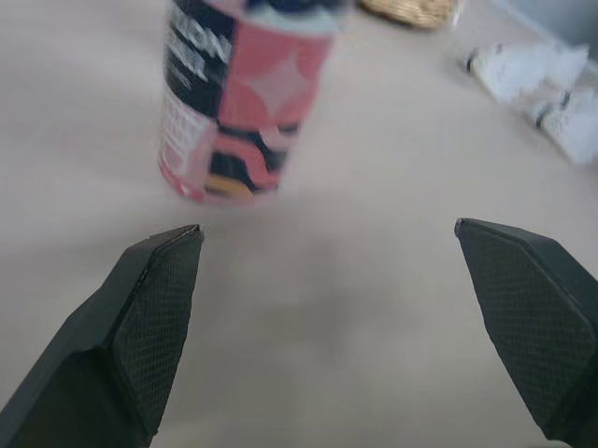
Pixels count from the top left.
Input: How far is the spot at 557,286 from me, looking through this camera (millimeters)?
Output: 64 millimeters
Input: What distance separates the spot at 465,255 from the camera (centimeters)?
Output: 10.0 centimeters
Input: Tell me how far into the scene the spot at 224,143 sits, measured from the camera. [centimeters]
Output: 15.6 centimeters
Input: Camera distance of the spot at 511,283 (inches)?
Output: 3.1 inches
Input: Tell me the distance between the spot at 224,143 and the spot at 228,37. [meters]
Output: 0.044 meters
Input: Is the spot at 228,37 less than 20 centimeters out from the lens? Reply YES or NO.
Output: YES
